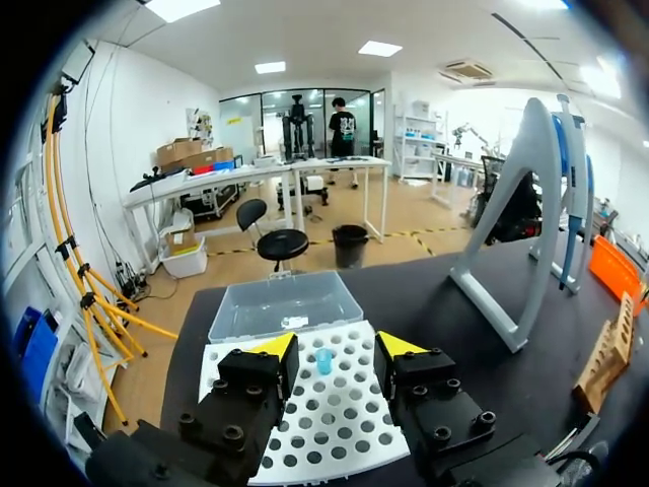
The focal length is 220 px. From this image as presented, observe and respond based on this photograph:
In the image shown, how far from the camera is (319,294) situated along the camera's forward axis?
0.26 m

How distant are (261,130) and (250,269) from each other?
15.001 feet

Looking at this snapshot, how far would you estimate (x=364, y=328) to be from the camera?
15.3cm

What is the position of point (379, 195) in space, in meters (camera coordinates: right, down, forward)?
(0.707, -0.934, 3.287)

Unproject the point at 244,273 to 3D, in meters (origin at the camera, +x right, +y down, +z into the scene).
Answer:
(-0.710, 0.151, 1.588)

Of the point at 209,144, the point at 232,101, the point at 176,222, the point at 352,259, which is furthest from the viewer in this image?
the point at 232,101

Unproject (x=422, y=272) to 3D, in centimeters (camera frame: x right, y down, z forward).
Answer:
(13.5, 2.8, 31.6)

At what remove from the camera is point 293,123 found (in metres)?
2.48

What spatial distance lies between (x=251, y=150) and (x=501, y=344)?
5893 mm

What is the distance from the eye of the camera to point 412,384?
67mm

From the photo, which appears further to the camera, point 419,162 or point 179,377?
point 419,162

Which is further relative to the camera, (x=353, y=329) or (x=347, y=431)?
(x=353, y=329)

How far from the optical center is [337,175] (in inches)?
185.70

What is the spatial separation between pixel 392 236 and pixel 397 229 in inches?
7.21

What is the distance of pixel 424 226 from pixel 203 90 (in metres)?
4.93

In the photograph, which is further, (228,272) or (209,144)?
(209,144)

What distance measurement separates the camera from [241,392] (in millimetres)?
65

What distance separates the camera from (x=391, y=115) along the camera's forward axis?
3861mm

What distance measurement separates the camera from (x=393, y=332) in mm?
224

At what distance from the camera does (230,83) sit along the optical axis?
136.12 inches

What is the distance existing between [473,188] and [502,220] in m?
3.23

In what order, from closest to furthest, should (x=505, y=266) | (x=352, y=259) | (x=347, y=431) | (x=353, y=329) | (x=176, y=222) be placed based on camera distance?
(x=347, y=431) < (x=353, y=329) < (x=505, y=266) < (x=352, y=259) < (x=176, y=222)

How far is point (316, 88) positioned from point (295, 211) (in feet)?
12.77
